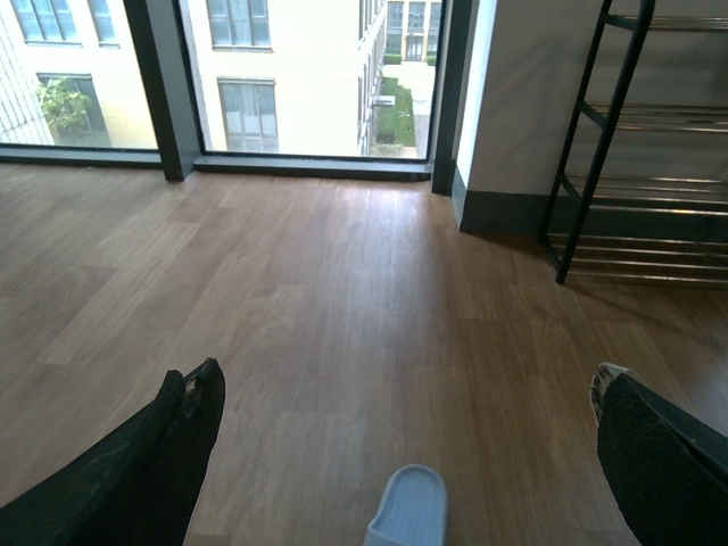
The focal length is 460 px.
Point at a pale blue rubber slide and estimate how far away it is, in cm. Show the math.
Location: (411, 516)
Opposite edges: (380, 505), (446, 505)
Size in the image = 446 - 380 = 66 px
Physical size: about 8.2 cm
Depth = focal length * physical size / size in the image = 460 * 8.2 / 66 = 57.2 cm
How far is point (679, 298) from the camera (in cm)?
95.5
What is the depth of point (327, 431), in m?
0.663
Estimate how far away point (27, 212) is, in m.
1.266
